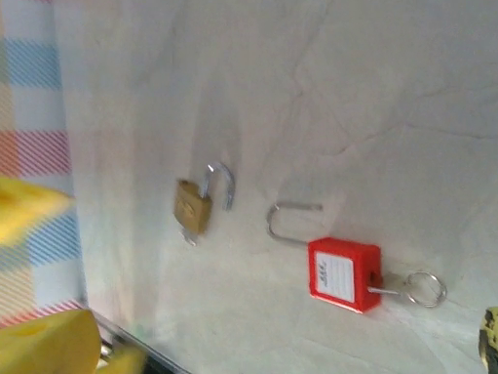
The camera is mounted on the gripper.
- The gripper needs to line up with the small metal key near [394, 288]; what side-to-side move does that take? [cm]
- 6.7 cm to the right
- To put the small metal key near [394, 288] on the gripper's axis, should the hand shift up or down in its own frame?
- down
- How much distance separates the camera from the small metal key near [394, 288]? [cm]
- 23.6 cm
